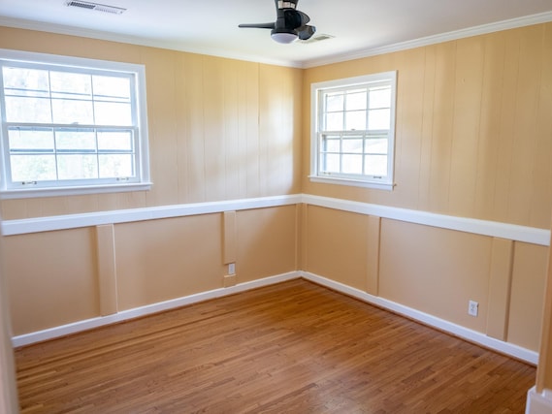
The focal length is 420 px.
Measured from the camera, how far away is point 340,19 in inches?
124

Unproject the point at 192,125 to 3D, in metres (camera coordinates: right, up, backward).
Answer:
(-0.83, 0.81, -4.19)

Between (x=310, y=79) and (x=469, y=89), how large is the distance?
198 cm

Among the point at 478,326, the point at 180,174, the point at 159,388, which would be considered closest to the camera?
the point at 159,388

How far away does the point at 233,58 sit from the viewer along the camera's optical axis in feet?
14.4

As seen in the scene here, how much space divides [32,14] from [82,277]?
2.12 m

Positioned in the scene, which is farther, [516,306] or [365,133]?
[365,133]

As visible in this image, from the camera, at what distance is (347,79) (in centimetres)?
444

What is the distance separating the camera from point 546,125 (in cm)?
296

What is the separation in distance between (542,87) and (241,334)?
3.07m

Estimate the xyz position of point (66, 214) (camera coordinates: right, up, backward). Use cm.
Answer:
(-177, -7, -359)

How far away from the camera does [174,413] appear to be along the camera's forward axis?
2.62m

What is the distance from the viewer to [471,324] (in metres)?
3.53

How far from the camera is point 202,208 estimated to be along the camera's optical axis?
4.34 m

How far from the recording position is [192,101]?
4.16m

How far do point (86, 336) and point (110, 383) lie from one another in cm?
86

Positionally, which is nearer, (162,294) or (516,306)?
(516,306)

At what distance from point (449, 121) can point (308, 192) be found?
6.51 feet

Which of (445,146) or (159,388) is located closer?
(159,388)

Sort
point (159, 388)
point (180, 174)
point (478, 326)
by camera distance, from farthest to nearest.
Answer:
1. point (180, 174)
2. point (478, 326)
3. point (159, 388)

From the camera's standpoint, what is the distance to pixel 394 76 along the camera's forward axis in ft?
13.0

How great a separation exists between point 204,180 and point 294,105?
4.88 feet

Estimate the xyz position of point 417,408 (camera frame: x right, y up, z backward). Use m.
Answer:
(0.90, -1.29, -2.65)
